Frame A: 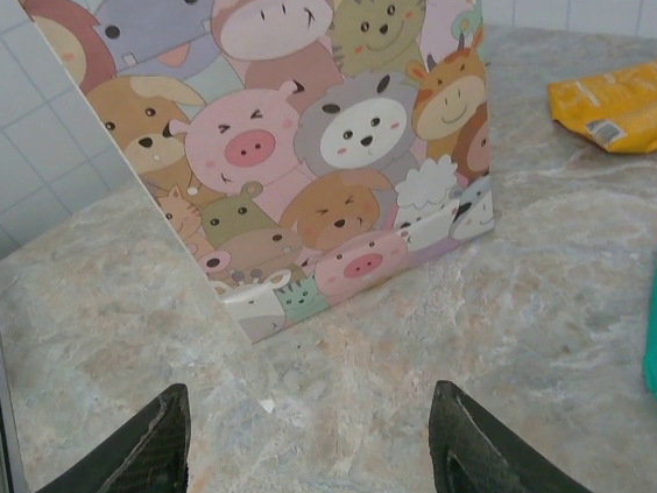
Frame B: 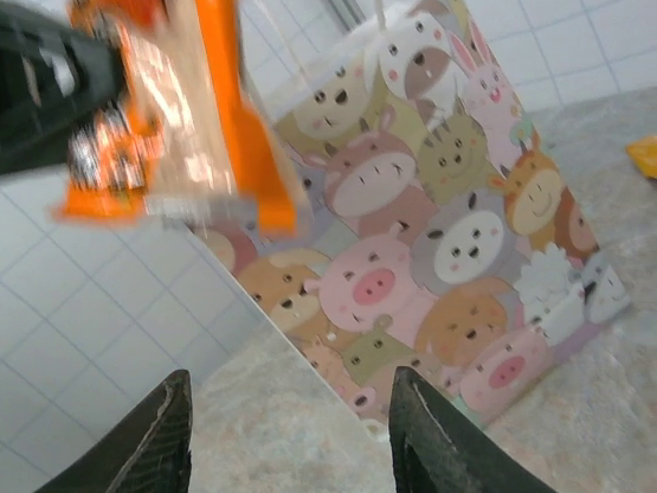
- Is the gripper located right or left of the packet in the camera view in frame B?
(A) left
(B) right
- (B)
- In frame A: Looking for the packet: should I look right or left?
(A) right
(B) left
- (A)
